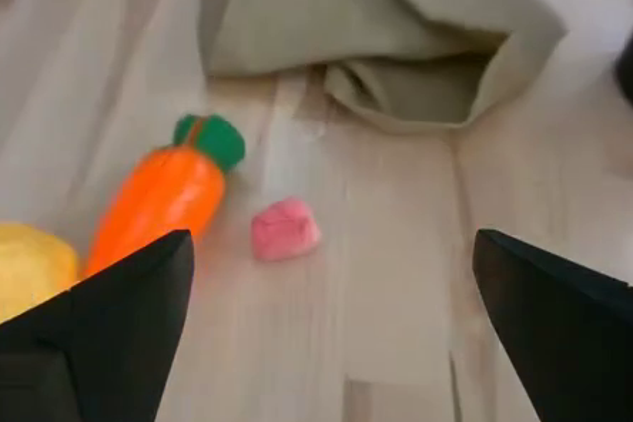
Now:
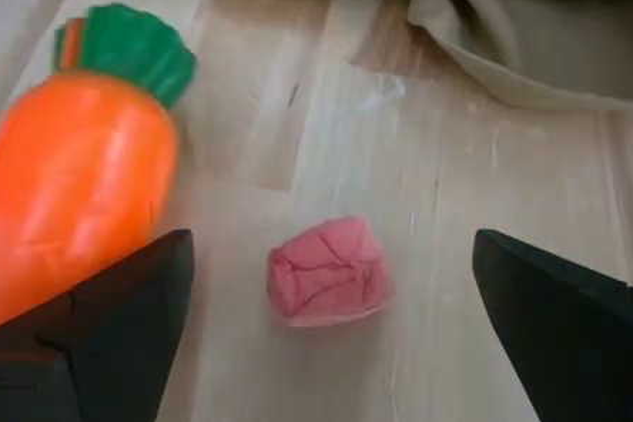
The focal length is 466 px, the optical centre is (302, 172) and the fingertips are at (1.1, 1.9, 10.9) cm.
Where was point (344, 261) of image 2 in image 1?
[290, 218]
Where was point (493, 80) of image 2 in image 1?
[377, 120]
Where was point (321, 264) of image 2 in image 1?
[278, 221]
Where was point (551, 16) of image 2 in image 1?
[406, 80]
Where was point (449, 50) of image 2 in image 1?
[349, 106]
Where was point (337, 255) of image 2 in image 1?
[286, 216]
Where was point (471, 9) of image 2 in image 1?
[360, 81]
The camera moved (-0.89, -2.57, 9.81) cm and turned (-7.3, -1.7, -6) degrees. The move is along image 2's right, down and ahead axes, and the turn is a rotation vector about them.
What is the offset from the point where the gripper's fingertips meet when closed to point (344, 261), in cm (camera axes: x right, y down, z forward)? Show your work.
In image 1: (290, 218)
Lens distortion: small
Corrected for the turn = (290, 218) rotated by (7.3, 1.7, 6) degrees = (302, 158)
Shift in y = 158 − 261 = -103 px
Pixels from centre = 158 − 172 = -14 px
Depth = (focal length × move down − pixels from centre × move ahead) / shift = (466 × (-2.57) − (-14) × 9.81) / (-103) = (-1197.62 − (-137.34)) / (-103) = -1060.28 / (-103) = 10.3 cm
Right of the camera = (x − centre x) × depth / focal length = (344 − 302) × 10.3 / 466 = 0.9 cm
Down from the camera = (y − centre y) × depth / focal length = (261 − 172) × 10.3 / 466 = 2.0 cm
From the fingertips = (right, down, depth) − fingertips = (0.9, 2.0, 10.3) − (1.1, 1.9, 10.9) = (-0.2, 0.1, -0.6) cm
Between the fingers? yes
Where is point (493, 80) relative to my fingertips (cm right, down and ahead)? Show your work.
In image 1: (377, 120)
Lens distortion: small
Corrected for the turn = (377, 120) rotated by (7.3, 1.7, 6) degrees = (401, 68)
Shift in x = 401 − 493 = -92 px
Pixels from centre = 401 − 302 = 99 px
Depth = (focal length × move right − pixels from centre × move ahead) / shift = (466 × (-0.89) − 99 × 9.81) / (-92) = (-414.74 − 971.19) / (-92) = -1385.93 / (-92) = 15.1 cm
Right of the camera = (x − centre x) × depth / focal length = (493 − 302) × 15.1 / 466 = 6.2 cm
Down from the camera = (y − centre y) × depth / focal length = (80 − 172) × 15.1 / 466 = -3.0 cm
From the fingertips = (right, down, depth) − fingertips = (6.2, -3.0, 15.1) − (1.1, 1.9, 10.9) = (5.1, -4.9, 4.2) cm
Between the fingers? no
